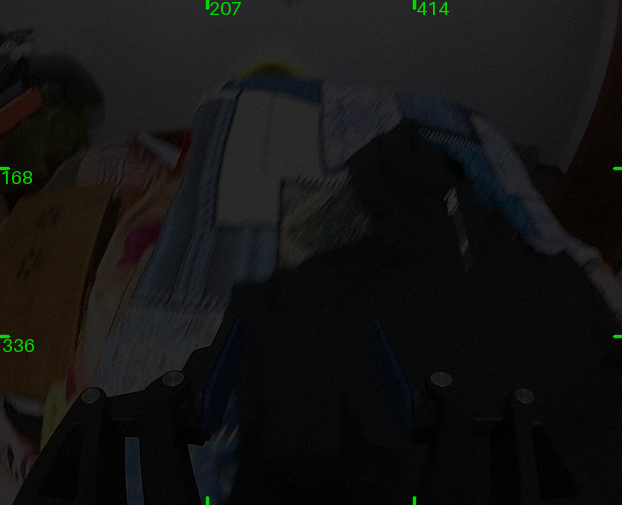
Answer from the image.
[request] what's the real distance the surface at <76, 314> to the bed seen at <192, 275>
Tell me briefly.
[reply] About 0.234 m.
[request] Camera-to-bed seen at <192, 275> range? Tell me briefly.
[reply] Depth: 0.336 m.
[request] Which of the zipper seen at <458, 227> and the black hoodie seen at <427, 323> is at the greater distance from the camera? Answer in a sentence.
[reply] I'd go with the zipper.
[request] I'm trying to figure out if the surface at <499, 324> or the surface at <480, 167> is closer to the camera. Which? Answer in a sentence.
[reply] The closer one is the surface at <499, 324>.
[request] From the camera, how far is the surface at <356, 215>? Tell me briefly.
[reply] Around 0.392 m.
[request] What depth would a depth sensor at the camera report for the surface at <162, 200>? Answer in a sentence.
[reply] I'd estimate 0.459 m.
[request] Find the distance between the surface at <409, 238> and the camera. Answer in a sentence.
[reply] It's roughly 0.317 m from the lens.
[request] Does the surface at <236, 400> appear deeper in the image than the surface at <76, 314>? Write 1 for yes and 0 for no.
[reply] 0
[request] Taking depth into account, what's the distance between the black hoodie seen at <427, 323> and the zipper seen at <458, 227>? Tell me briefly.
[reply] Straight line: 0.132 m.
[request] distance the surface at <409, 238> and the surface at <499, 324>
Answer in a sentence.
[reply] My estimate is 0.141 m.
